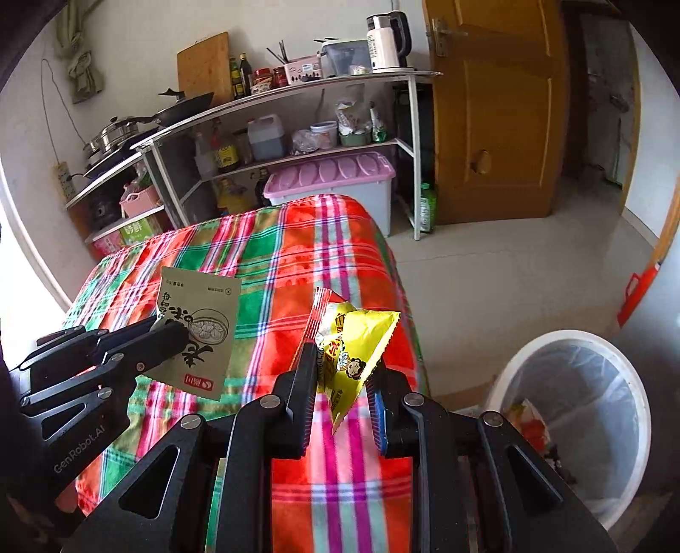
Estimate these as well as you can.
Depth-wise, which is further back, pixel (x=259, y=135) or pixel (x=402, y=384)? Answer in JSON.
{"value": "pixel (x=259, y=135)"}
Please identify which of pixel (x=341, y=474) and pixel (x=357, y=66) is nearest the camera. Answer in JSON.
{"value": "pixel (x=341, y=474)"}
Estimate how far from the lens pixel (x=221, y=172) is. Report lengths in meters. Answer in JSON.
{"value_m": 1.102}
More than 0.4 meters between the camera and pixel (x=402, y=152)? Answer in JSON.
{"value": true}
